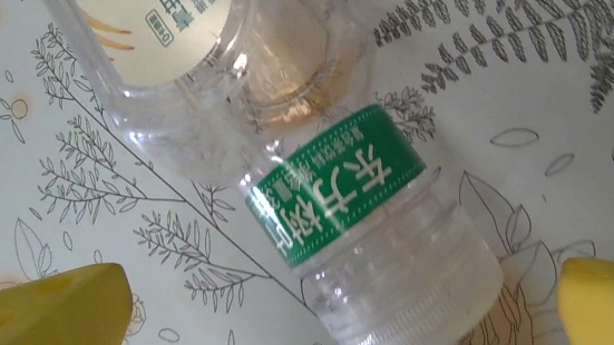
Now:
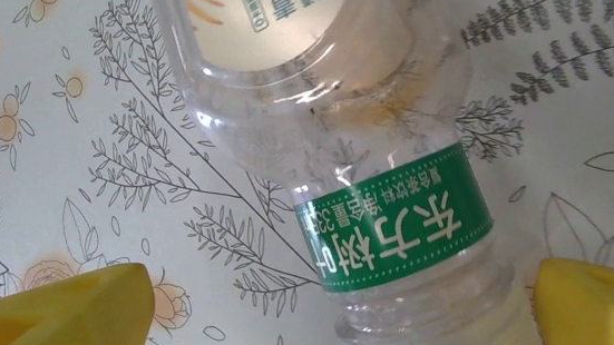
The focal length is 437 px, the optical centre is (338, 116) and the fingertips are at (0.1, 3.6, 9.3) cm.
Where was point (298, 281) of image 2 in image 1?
[243, 275]
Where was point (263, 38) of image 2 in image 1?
[172, 50]
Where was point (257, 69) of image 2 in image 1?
[173, 78]
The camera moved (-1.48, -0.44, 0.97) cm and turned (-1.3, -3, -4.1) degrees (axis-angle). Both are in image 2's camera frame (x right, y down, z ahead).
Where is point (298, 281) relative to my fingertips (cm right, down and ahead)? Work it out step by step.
Same point in image 1: (243, 275)
Lens distortion: small
Without the rotation = (243, 275) rotated by (1.3, 3, 4.1) degrees = (257, 256)
Parallax in x = 257 - 298 = -41 px
Pixels from centre = 257 - 338 = -81 px
Depth = (focal length * move right - pixels from centre * move ahead) / parallax = (437 * (-1.48) - (-81) * 0.97) / (-41) = (-646.76 - (-78.57)) / (-41) = -568.19 / (-41) = 13.9 cm
Right of the camera = (x - centre x) * depth / focal length = (298 - 338) * 13.9 / 437 = -1.3 cm
Down from the camera = (y - centre y) * depth / focal length = (281 - 116) * 13.9 / 437 = 5.2 cm
From the fingertips = (right, down, depth) - fingertips = (-1.3, 5.2, 13.9) - (0.1, 3.6, 9.3) = (-1.4, 1.6, 4.6) cm
Between the fingers? no
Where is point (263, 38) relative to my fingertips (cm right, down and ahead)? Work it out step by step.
Same point in image 1: (172, 50)
Lens distortion: small
Without the rotation = (172, 50) rotated by (1.3, 3, 4.1) degrees = (202, 30)
Parallax in x = 202 - 263 = -61 px
Pixels from centre = 202 - 338 = -136 px
Depth = (focal length * move right - pixels from centre * move ahead) / parallax = (437 * (-1.48) - (-136) * 0.97) / (-61) = (-646.76 - (-131.92)) / (-61) = -514.84 / (-61) = 8.4 cm
Right of the camera = (x - centre x) * depth / focal length = (263 - 338) * 8.4 / 437 = -1.4 cm
Down from the camera = (y - centre y) * depth / focal length = (38 - 116) * 8.4 / 437 = -1.5 cm
From the fingertips = (right, down, depth) - fingertips = (-1.4, -1.5, 8.4) - (0.1, 3.6, 9.3) = (-1.5, -5.1, -0.9) cm
Between the fingers? no
